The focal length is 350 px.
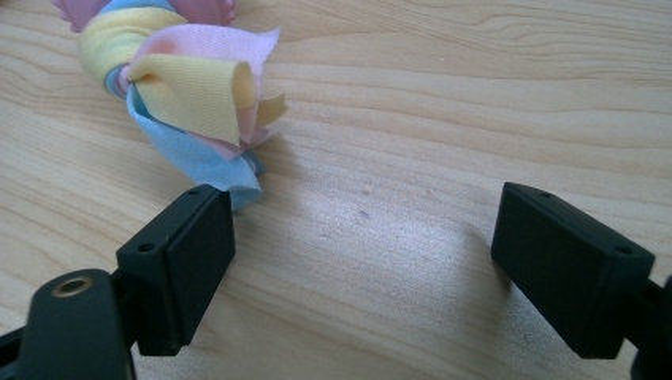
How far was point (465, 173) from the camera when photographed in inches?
4.54

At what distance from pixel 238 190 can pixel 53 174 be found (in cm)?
7.2

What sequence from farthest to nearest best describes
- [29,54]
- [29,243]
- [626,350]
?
[29,54] > [29,243] > [626,350]

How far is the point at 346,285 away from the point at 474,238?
4.2cm

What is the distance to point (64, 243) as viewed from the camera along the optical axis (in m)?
0.103

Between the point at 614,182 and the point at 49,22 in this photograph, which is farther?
the point at 49,22

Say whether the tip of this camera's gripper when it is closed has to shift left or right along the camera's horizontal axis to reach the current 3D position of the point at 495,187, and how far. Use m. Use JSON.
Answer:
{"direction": "right", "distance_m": 0.044}

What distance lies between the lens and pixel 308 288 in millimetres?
98

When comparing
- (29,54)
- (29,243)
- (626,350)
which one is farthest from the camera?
(29,54)

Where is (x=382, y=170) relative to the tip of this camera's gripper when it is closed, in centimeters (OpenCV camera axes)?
(0.7, -1.3, 0.3)

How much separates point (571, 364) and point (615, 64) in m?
0.122

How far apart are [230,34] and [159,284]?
0.191 ft

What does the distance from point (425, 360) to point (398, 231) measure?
0.036 m

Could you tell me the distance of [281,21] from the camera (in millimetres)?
150

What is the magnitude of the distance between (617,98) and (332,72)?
110 mm

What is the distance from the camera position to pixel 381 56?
0.141 m

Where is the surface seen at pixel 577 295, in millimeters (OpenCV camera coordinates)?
(46, 20, 65)

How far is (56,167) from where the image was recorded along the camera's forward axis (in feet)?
0.378

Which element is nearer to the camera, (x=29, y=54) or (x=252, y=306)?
(x=252, y=306)

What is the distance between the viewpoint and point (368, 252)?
10.3 cm

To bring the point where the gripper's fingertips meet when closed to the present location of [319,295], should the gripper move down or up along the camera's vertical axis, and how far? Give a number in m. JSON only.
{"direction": "down", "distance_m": 0.023}

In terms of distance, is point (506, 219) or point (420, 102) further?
point (420, 102)

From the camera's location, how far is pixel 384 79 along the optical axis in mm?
135

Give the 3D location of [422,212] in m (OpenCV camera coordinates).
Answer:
(0.027, 0.007, 0.109)

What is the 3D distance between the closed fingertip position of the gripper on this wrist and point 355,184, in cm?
0.9

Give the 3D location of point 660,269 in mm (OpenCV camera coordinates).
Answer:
(95, 24, 100)

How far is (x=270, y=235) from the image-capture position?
0.105 metres
